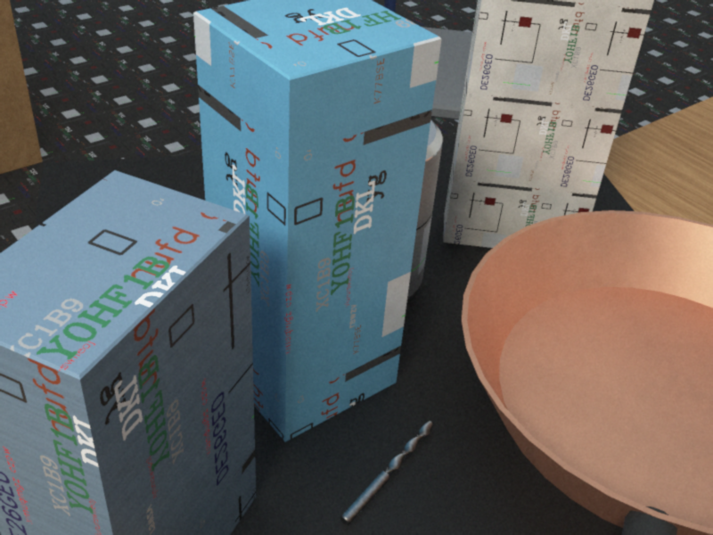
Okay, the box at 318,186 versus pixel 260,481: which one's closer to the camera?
the box at 318,186
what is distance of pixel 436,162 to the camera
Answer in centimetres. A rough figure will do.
45 cm
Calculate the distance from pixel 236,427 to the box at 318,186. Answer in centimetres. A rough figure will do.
11 cm
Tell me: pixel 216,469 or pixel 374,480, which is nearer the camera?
pixel 216,469
